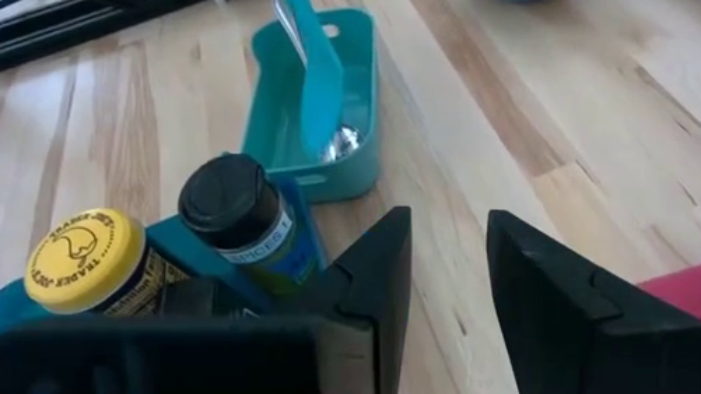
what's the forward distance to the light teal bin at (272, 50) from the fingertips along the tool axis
Roughly 0.29 meters
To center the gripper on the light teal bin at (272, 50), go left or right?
Left
